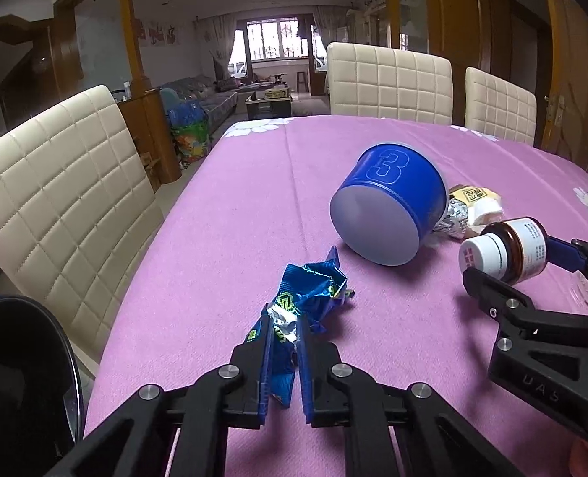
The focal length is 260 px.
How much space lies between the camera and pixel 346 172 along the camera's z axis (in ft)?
1.055

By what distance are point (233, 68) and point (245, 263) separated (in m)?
6.135

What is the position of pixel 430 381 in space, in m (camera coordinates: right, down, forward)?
(0.082, 0.083, 0.121)

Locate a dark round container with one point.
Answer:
(7,391)

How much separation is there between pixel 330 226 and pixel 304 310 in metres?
0.120

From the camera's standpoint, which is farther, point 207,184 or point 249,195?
point 207,184

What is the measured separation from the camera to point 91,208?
1.223 ft

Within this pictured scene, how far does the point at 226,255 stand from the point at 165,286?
5.9 centimetres

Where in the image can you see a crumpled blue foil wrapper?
(309,291)

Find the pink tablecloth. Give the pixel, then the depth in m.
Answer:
(242, 203), 0.277 m

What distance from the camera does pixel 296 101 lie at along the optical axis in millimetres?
4520

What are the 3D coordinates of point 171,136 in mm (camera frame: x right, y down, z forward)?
(-1222, -1053, 2270)

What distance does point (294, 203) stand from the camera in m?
0.269

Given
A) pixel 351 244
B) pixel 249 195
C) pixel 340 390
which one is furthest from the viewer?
pixel 249 195

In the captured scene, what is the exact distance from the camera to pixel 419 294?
0.561ft

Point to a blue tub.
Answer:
[393,198]

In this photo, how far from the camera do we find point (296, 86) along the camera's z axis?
16.769 feet

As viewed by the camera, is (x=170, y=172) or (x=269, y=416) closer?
(x=269, y=416)

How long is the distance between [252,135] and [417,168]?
392mm

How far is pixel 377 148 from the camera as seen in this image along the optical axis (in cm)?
18.2

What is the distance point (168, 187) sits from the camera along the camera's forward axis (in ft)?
7.003
